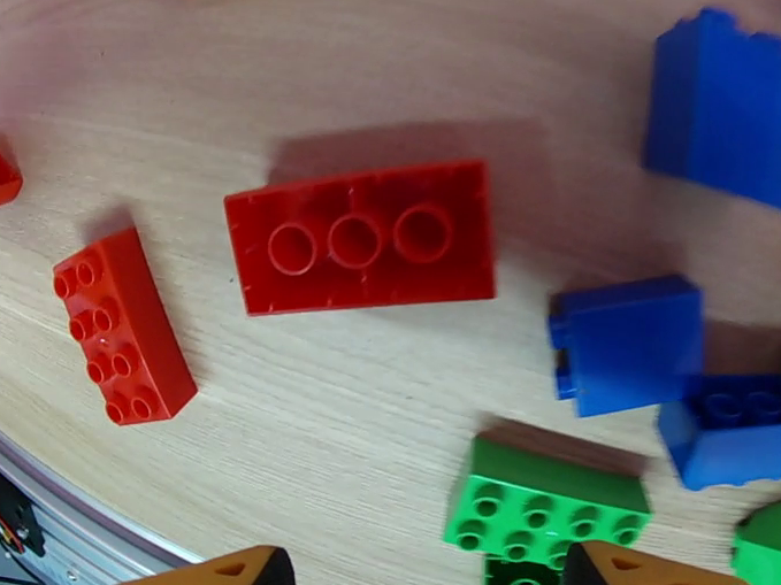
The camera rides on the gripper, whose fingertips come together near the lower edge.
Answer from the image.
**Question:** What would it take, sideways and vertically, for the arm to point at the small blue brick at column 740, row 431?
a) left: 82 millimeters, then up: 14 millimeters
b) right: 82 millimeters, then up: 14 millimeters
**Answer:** b

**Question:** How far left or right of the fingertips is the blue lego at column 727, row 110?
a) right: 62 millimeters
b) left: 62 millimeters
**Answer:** a

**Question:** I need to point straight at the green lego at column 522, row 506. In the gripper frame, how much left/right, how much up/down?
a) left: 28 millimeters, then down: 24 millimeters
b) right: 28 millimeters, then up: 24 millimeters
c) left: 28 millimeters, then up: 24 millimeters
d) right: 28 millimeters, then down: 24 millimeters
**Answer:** d

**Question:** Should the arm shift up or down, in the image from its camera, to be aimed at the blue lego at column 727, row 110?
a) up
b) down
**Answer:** a

